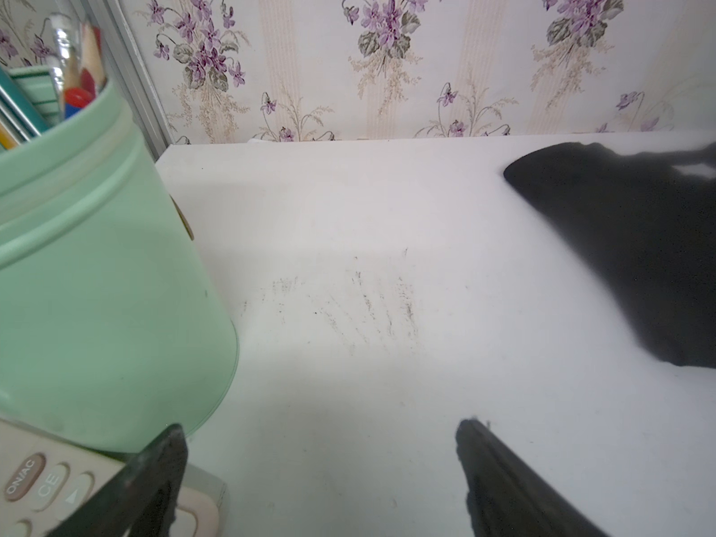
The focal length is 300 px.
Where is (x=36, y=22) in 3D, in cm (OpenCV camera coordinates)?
(-31.4, -22.6, 25.6)

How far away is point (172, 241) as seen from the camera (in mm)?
126

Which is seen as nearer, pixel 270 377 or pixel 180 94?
pixel 270 377

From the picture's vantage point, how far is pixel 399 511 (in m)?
0.151

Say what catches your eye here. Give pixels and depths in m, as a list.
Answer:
- mint cup [63,278]: 0.085 m

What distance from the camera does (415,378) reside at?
19.4cm

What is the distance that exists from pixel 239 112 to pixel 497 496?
456 millimetres

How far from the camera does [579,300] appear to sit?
0.772 ft

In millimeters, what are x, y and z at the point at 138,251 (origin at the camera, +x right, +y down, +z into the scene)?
(-85, -6, 106)

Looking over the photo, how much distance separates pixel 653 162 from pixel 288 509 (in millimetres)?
426

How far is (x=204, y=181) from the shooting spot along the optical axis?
1.103 feet

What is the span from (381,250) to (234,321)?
0.437 feet

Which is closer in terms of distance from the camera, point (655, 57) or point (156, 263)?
point (156, 263)

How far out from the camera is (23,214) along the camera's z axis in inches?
2.75

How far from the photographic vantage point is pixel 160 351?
13.0 cm

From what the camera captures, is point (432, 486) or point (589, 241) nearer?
point (432, 486)

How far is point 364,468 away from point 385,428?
0.023 m

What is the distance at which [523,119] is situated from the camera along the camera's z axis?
0.417 m
